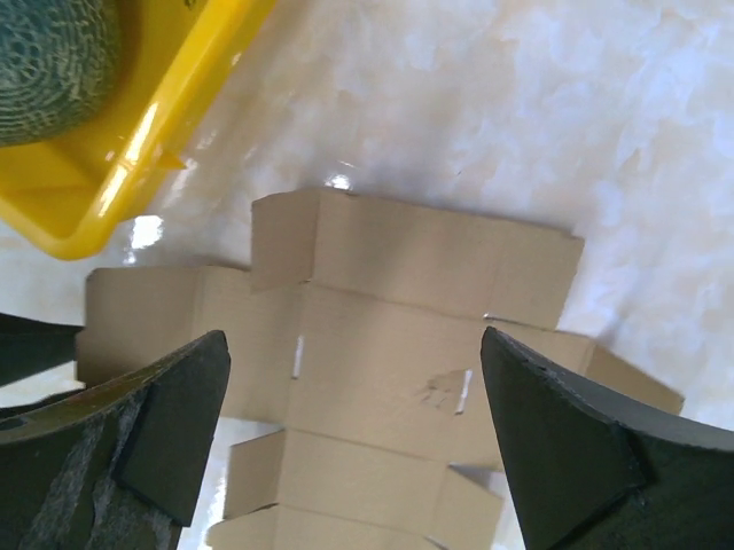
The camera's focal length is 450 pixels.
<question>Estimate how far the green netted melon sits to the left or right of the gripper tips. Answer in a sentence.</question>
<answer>The lateral move that lines the hand up with the green netted melon is 0.119 metres to the left.</answer>
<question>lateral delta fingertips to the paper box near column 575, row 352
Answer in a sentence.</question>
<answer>Relative to the jaws, the side-to-side position of the paper box near column 575, row 352 is 0.126 metres to the right.</answer>
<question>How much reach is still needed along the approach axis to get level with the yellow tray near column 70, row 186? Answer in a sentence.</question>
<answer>In the gripper's forward direction, the gap from the tips to the yellow tray measures 0.121 metres.</answer>
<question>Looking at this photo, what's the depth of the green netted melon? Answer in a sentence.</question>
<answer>The depth of the green netted melon is 0.178 metres.</answer>
